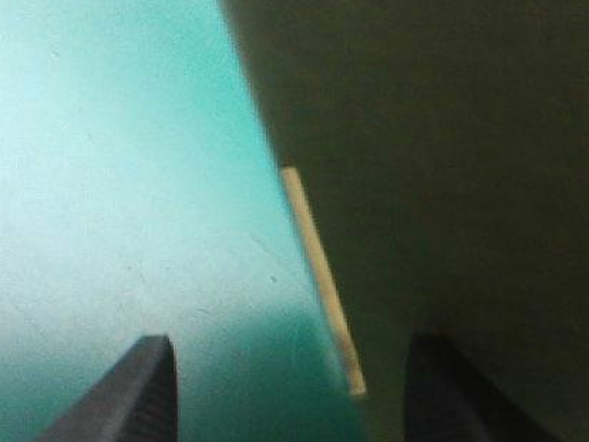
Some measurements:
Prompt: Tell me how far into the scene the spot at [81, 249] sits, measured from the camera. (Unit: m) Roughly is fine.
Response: 0.43 m

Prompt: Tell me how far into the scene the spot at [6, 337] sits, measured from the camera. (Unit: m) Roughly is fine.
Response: 0.36 m

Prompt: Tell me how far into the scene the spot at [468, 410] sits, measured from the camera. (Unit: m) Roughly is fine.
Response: 0.09 m

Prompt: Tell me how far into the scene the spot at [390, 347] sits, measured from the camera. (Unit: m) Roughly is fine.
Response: 0.13 m

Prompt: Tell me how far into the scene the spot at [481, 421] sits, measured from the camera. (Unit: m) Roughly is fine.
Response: 0.09 m

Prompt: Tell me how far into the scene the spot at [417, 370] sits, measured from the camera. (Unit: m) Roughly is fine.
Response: 0.11 m

